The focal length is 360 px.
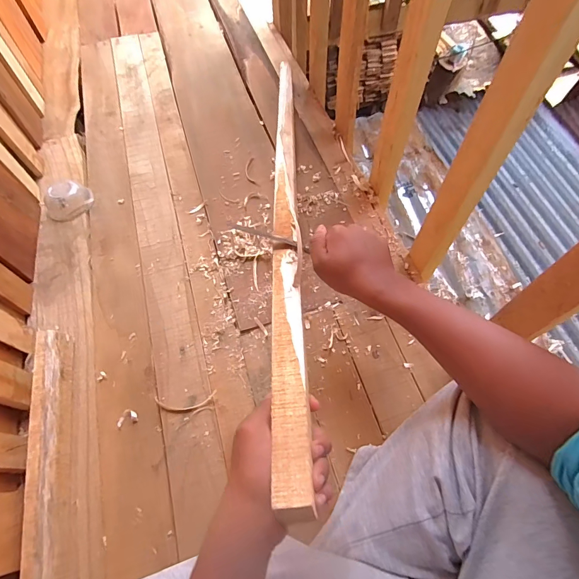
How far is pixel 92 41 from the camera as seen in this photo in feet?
3.69

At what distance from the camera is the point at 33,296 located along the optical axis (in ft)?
2.22

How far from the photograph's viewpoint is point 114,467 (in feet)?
1.77

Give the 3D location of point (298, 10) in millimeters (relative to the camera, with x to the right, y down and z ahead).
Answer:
(24, -729, 935)

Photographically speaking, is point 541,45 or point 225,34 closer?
point 541,45

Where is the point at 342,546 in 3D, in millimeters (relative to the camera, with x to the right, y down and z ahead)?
(62, 297, 414)

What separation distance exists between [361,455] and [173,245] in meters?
0.52

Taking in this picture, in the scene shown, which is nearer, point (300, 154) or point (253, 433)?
point (253, 433)

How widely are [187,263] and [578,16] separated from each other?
2.094ft

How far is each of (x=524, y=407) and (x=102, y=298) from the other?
0.68 meters

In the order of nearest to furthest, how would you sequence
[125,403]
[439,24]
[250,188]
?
[439,24] → [125,403] → [250,188]

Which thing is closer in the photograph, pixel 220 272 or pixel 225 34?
pixel 220 272

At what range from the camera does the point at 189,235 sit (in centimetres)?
74.5

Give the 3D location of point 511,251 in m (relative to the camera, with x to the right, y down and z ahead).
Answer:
(0.809, -0.139, 1.302)

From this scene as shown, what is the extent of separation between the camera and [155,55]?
1.08 meters

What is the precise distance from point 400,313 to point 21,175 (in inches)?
32.32

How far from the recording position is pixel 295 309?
1.333 feet

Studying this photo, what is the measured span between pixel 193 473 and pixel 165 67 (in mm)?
1079

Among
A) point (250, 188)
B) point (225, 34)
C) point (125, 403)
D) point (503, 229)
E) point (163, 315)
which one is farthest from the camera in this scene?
point (503, 229)

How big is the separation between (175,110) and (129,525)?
36.52 inches

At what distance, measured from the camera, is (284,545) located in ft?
1.42

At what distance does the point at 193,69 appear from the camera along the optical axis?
1.04m

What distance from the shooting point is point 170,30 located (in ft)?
3.77
